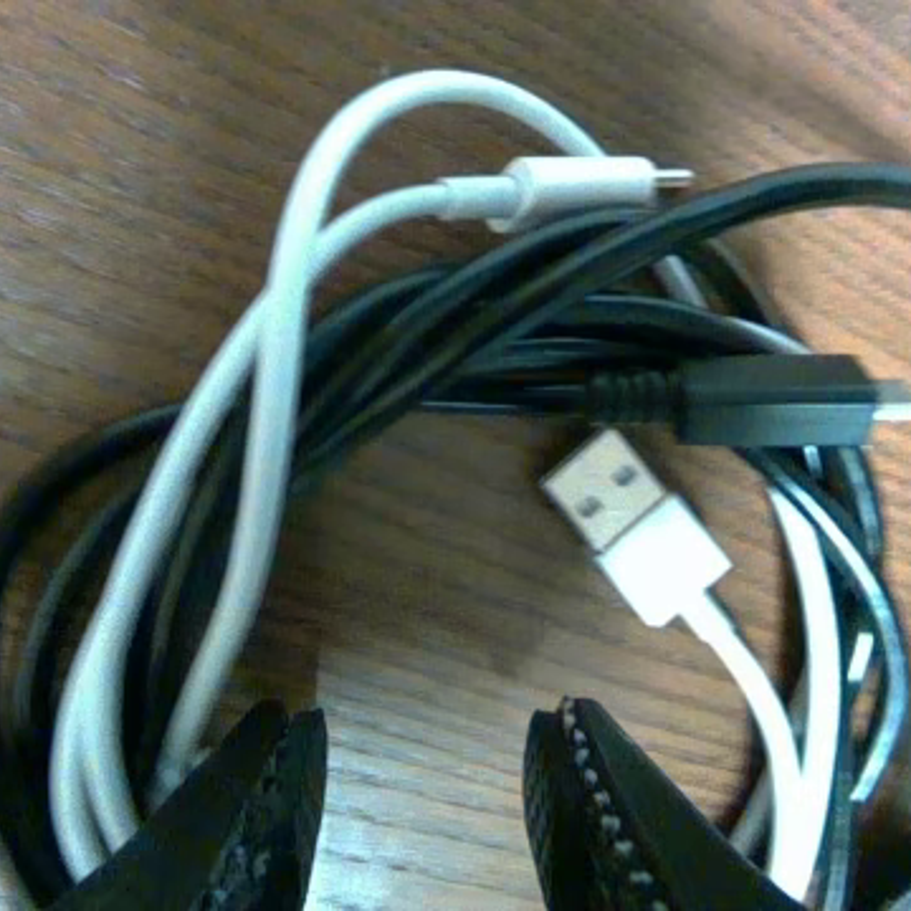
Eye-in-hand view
**Tell me if the black USB plug seen at (762, 401) is further right than the fingers.**
Yes

**Distance from the jaw tips to the black USB plug seen at (762, 401) along the approach axis in cm?**
1.2 centimeters from the fingertips.

**According to the camera on the gripper, do we move up or down to point at the black USB plug seen at (762, 401)?**
Up.

